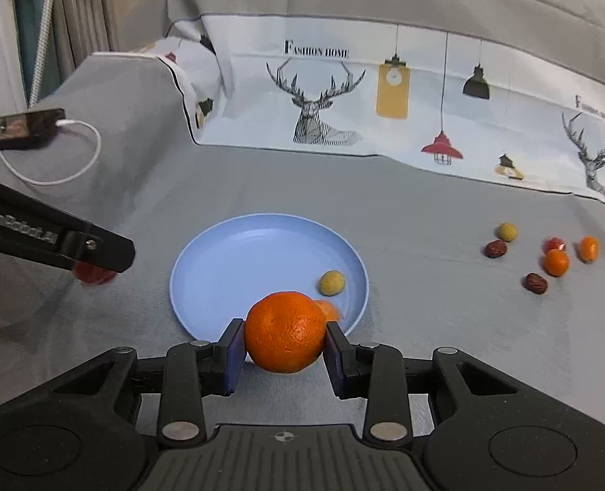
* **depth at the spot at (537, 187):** 53.5 cm.
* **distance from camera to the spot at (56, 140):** 31.9 cm.
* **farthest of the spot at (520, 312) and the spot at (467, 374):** The spot at (520, 312).
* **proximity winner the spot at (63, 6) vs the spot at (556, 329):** The spot at (556, 329).
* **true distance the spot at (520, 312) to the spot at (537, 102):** 47.2 cm.
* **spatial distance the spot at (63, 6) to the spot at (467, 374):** 101.2 cm.
